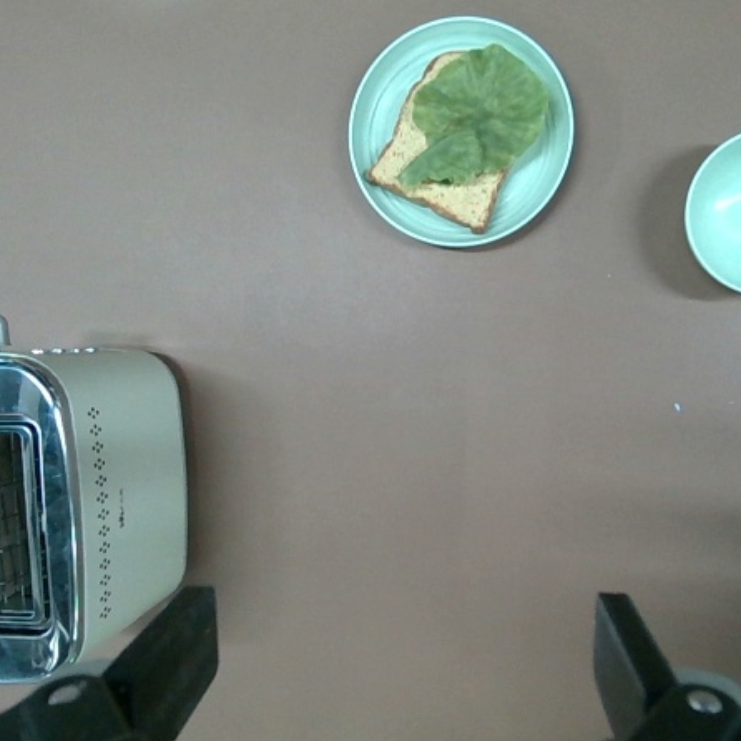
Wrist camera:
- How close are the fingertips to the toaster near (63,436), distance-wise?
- The gap from the gripper tips to the toaster is around 40.2 centimetres.
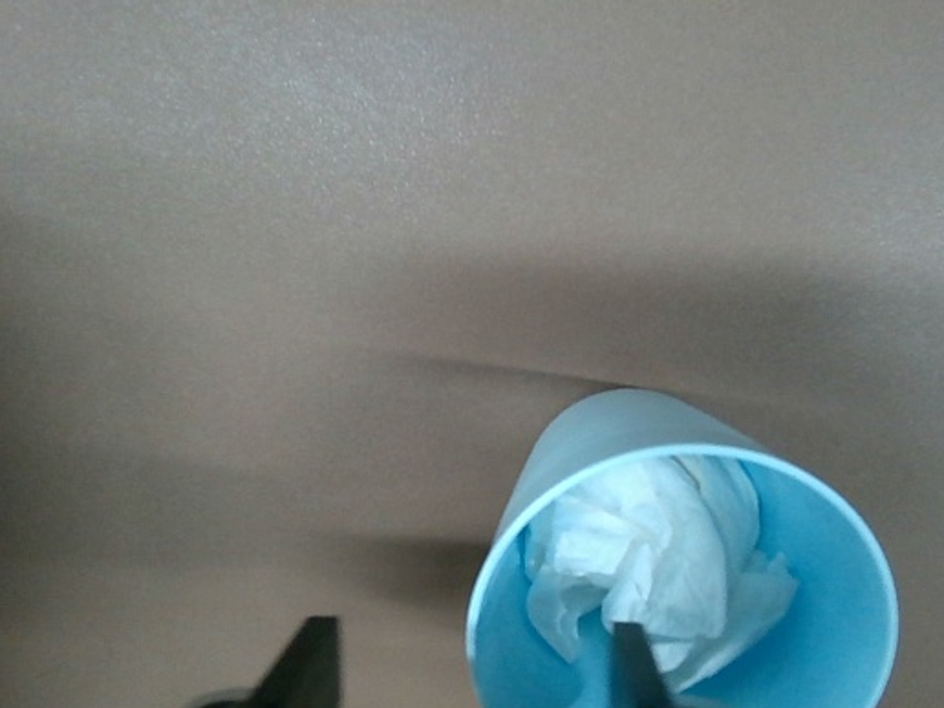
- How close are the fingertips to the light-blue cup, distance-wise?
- The gap from the gripper tips to the light-blue cup is around 7.4 centimetres.
